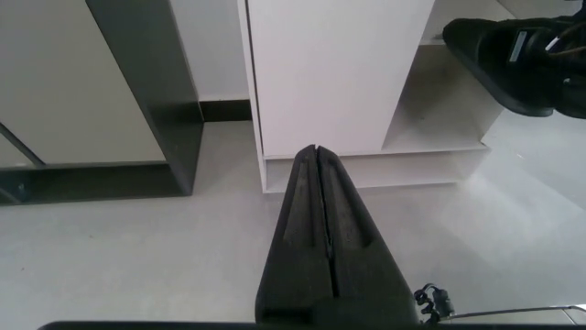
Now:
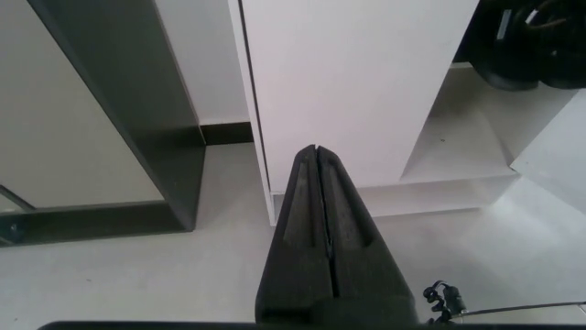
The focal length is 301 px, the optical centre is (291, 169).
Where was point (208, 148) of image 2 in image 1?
[206, 124]
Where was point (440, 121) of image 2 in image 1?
[421, 101]
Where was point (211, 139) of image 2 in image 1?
[209, 116]
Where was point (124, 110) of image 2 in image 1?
[136, 69]
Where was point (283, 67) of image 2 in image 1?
[278, 30]
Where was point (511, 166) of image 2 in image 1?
[481, 141]
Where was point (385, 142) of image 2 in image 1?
[367, 109]
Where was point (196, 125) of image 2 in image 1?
[196, 101]
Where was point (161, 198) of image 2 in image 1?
[163, 159]
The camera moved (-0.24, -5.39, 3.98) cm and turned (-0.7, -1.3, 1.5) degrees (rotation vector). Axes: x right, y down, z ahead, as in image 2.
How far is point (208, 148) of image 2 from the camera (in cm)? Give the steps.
Match in image 1: (206, 124)
Lens distortion: small
With the camera's turn undone = (206, 124) rotated by (0.7, 1.3, -1.5) degrees = (212, 123)
Shift in y = 123 − 148 = -25 px
Pixels from centre = 123 − 169 = -46 px
Depth = (focal length × move down − pixels from centre × move ahead) ÷ shift = (301 × (-5.39) − (-46) × 3.98) ÷ (-25) = (-1622.39 − (-183.08)) ÷ (-25) = -1439.31 ÷ (-25) = 57.6 cm
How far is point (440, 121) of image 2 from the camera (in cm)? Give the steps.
Match in image 1: (421, 101)
Lens distortion: small
With the camera's turn undone = (421, 101) rotated by (0.7, 1.3, -1.5) degrees = (428, 93)
Shift in y = 93 − 121 = -28 px
Pixels from centre = 93 − 169 = -76 px
Depth = (focal length × move down − pixels from centre × move ahead) ÷ shift = (301 × (-5.39) − (-76) × 3.98) ÷ (-28) = (-1622.39 − (-302.48)) ÷ (-28) = -1319.91 ÷ (-28) = 47.1 cm
